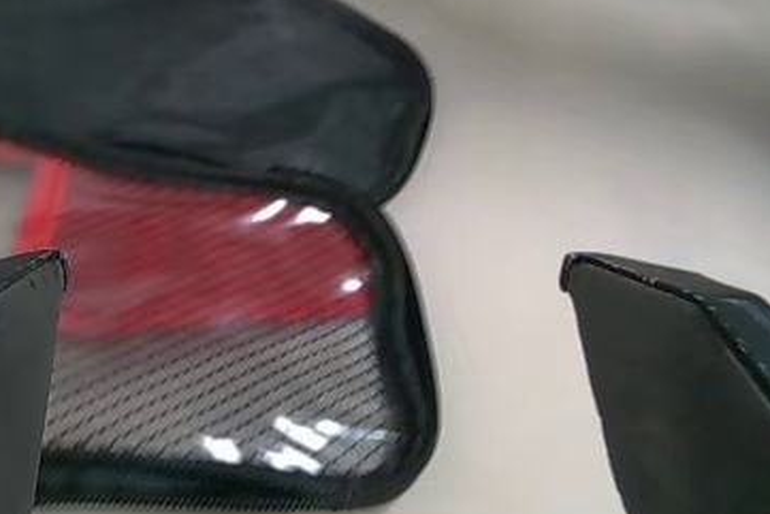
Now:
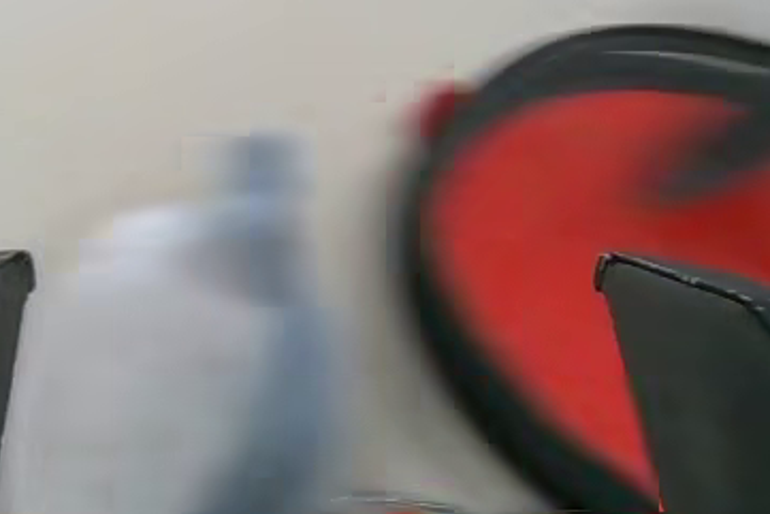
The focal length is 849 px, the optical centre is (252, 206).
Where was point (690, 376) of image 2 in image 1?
on the gripper
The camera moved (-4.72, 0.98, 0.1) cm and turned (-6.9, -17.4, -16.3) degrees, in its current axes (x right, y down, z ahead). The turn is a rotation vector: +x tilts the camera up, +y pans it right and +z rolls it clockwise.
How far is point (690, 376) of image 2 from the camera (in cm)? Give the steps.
Match in image 1: it moves with the camera, so can't triangulate
Depth by eye ≈ 8.5 cm
